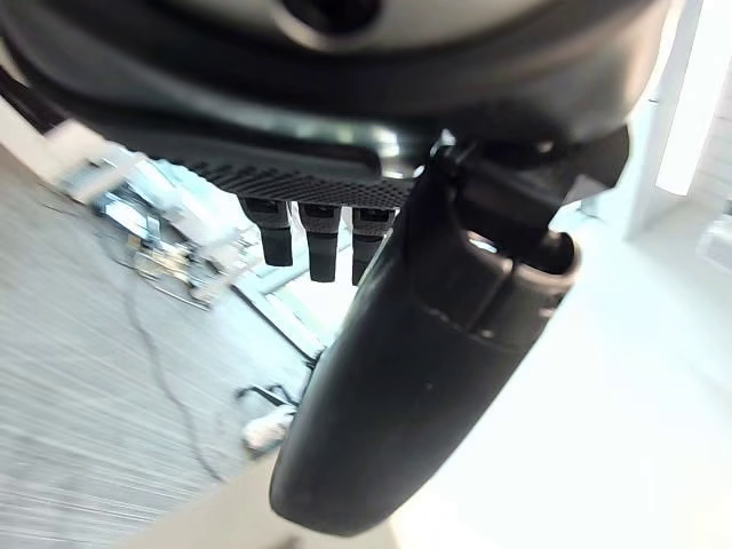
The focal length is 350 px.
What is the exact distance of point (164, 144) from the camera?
53 millimetres

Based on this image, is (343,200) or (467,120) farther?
(343,200)

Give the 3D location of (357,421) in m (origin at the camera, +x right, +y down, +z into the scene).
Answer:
(-0.004, 0.024, 0.062)

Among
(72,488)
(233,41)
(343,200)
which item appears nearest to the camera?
(233,41)

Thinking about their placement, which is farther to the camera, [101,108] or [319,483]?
[319,483]

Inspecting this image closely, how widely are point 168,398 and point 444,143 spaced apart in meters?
1.363

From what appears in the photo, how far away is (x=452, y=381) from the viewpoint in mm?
57

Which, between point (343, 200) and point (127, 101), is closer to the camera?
point (127, 101)

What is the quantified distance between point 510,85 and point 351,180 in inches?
1.08

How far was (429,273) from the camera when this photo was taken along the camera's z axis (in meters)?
0.053

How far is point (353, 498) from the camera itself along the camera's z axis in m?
0.069

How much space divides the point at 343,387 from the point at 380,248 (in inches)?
0.99

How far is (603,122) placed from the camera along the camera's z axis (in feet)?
0.157

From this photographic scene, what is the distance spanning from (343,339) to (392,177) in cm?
3.0

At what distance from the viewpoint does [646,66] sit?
4.3cm

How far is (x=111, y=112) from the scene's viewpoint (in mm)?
49

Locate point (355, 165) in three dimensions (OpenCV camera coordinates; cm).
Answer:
(-0.4, -2.0, 5.5)

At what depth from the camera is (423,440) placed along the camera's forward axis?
61 millimetres

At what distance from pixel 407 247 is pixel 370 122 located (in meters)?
0.019

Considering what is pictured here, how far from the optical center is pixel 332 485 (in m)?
0.069

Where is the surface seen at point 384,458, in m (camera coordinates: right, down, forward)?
(0.000, 0.031, 0.064)

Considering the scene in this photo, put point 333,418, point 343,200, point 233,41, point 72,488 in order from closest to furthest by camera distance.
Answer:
point 233,41 < point 333,418 < point 343,200 < point 72,488

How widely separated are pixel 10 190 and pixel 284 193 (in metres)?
1.530
